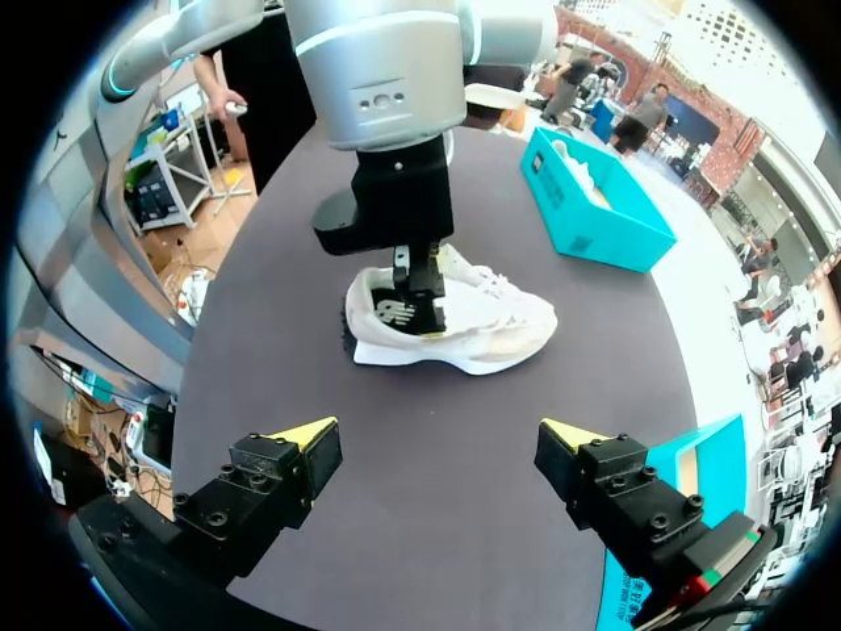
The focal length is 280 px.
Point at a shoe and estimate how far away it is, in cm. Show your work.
Location: (501, 325)
Edge pixels: (446, 361), (457, 253)
Span in the image = sqrt((457 - 446)^2 + (361 - 253)^2) = 109 px
Physical span ≈ 13.0 cm
Depth = focal length * physical span / span in the image = 280 * 13.0 / 109 = 33.4 cm
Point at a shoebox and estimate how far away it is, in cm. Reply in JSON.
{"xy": [623, 230], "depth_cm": 44.5}
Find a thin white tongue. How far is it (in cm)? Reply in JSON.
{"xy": [468, 308], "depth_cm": 31.6}
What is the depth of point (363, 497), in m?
0.269
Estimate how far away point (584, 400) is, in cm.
37.5
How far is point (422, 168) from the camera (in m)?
0.155
